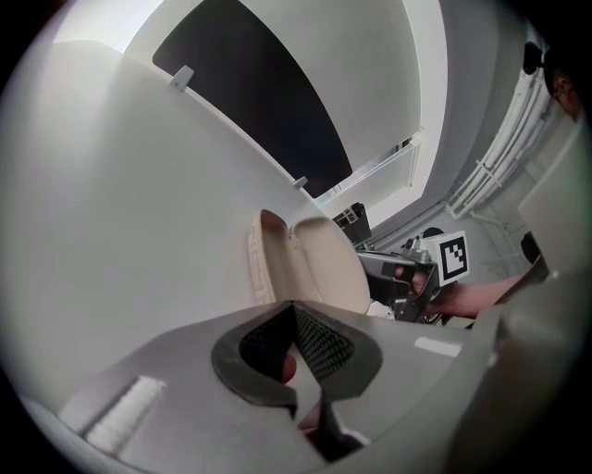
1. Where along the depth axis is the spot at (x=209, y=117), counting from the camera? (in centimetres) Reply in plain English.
The distance between the lens and the spot at (x=209, y=117) is 25.0 centimetres.
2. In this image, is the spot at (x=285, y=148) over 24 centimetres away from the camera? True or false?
True.
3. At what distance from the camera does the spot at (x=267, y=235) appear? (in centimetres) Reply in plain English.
The spot at (x=267, y=235) has a depth from the camera of 20.0 centimetres.
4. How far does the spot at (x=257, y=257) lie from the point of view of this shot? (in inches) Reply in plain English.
Seen from the camera, the spot at (x=257, y=257) lies at a depth of 5.9 inches.
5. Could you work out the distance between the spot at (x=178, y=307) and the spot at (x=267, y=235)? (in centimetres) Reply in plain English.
The segment joining the spot at (x=178, y=307) and the spot at (x=267, y=235) has a length of 14.1 centimetres.
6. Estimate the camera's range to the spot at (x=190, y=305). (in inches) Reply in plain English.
Looking through the camera, the spot at (x=190, y=305) is about 3.4 inches away.
